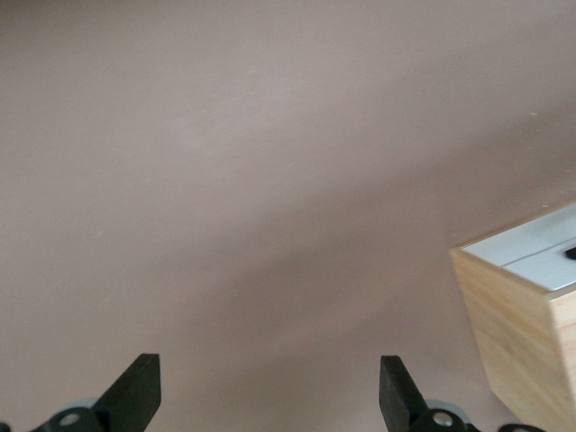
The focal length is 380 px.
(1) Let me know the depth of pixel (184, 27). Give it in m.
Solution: approx. 0.479 m
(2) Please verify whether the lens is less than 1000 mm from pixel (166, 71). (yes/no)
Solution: yes
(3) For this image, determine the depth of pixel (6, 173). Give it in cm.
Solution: approx. 49.0 cm
